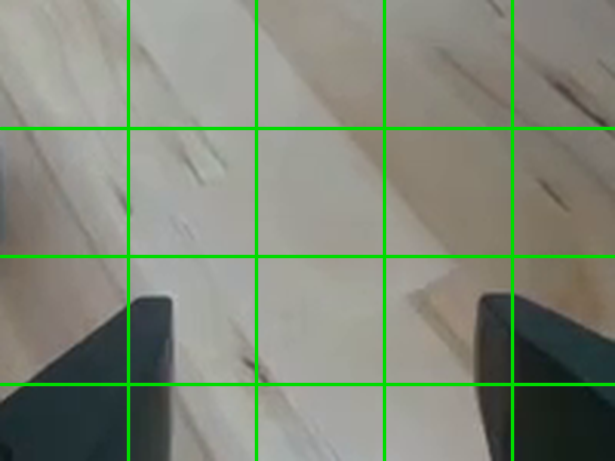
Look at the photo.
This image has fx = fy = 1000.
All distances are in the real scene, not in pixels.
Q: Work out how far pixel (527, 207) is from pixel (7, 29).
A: 0.208 metres
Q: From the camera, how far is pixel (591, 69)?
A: 0.378 metres
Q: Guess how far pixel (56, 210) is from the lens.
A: 0.331 metres
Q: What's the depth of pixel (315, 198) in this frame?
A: 0.338 metres
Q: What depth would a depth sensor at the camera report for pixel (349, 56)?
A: 0.379 metres
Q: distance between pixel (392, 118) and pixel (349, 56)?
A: 0.034 metres
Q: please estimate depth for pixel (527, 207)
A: 0.339 metres
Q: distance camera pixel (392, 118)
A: 0.361 metres
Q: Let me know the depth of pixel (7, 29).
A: 0.383 metres
